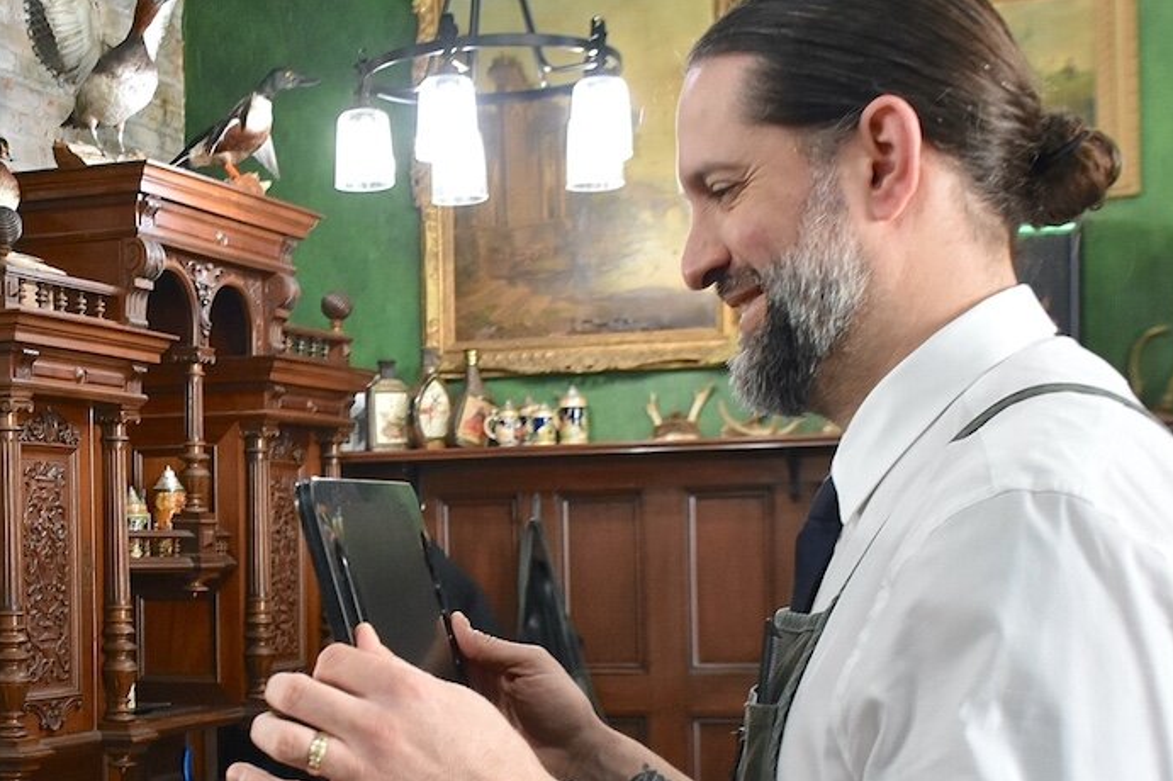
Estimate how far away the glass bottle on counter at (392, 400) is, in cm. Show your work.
Edge pixels: (388, 359), (388, 449)
Actual span ≈ 27.1 cm
Span in pixels = 449 - 359 = 90 px
Focal length ≈ 1970 px
Depth = focal length * actual span / span in pixels = 1970 * 27.1 / 90 = 593.2 cm
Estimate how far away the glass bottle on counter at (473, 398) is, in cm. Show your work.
Edge pixels: (475, 351), (467, 447)
Actual span ≈ 28.7 cm
Span in pixels = sqrt((475 - 467)^2 + (447 - 351)^2) = 96 px
Depth = focal length * actual span / span in pixels = 1970 * 28.7 / 96 = 588.9 cm
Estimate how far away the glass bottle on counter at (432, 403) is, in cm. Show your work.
Edge pixels: (432, 348), (432, 447)
Actual span ≈ 29.8 cm
Span in pixels = 447 - 348 = 99 px
Depth = focal length * actual span / span in pixels = 1970 * 29.8 / 99 = 593.0 cm
